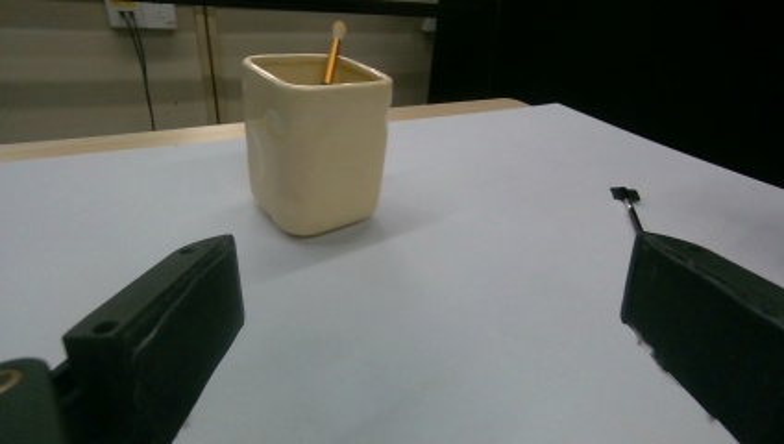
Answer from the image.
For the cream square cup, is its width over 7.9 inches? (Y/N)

N

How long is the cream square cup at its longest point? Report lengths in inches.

around 5 inches

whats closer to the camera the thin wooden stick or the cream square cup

the cream square cup

